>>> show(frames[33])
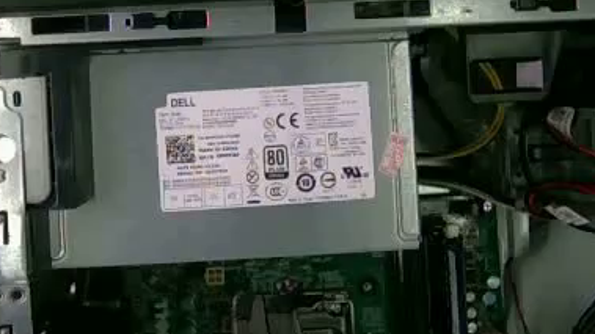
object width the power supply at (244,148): 10.8 cm.
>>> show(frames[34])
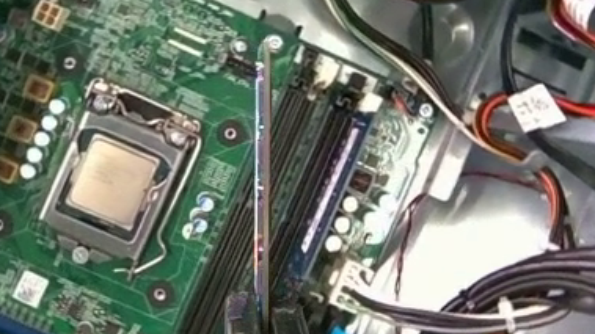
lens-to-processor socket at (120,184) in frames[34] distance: 26.1 cm.
